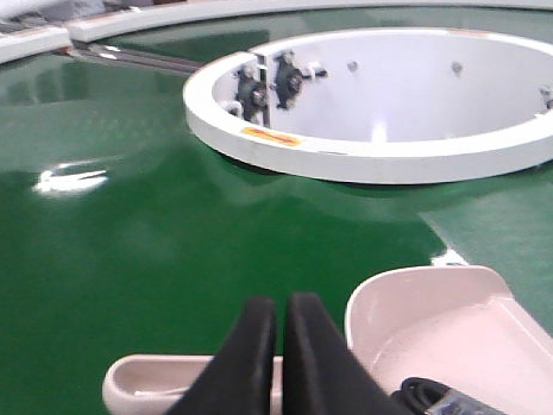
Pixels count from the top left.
Query: camera to the dustpan handle at <154, 387> distance pls
Answer in inches. Round it. Just the number.
Result: 11
Query: Can you tell if the spot at <439, 296> is closer to the camera than the spot at <372, 125>? (yes/no)
Result: yes
Query: Is it the spot at <105, 190> or the spot at <306, 252> that's farther from the camera?
Result: spot at <105, 190>
Query: Figure out whether the spot at <39, 82> or the spot at <319, 165> is nearer the camera.
Result: spot at <319, 165>
Query: I'm checking: the spot at <391, 289> further than 7in from the camera? (yes/no)
Result: yes
